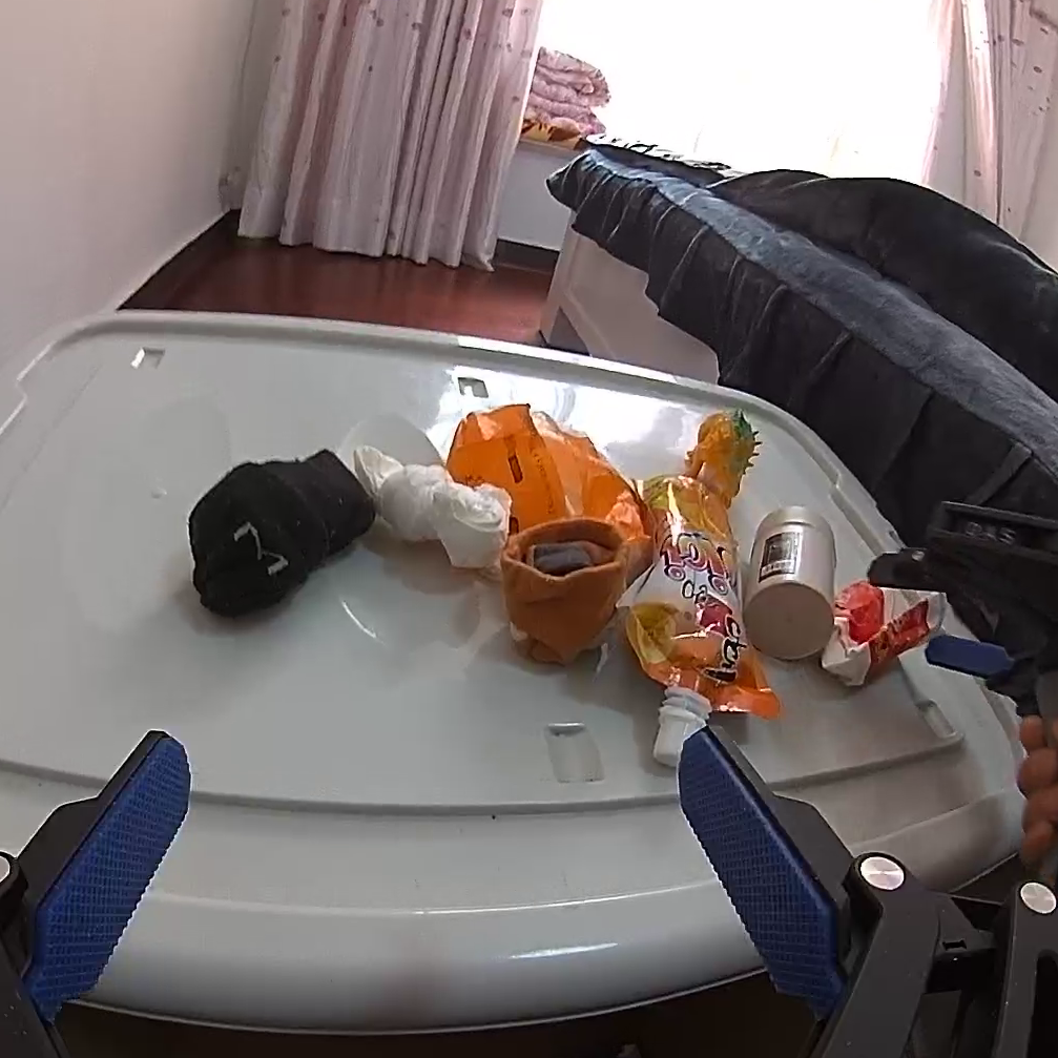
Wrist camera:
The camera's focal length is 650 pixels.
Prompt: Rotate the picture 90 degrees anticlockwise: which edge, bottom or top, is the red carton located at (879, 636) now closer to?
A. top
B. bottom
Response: A

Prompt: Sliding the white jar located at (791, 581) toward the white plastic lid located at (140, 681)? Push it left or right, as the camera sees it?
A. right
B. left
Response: B

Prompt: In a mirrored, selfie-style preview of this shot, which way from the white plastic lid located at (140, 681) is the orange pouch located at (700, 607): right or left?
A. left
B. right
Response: A

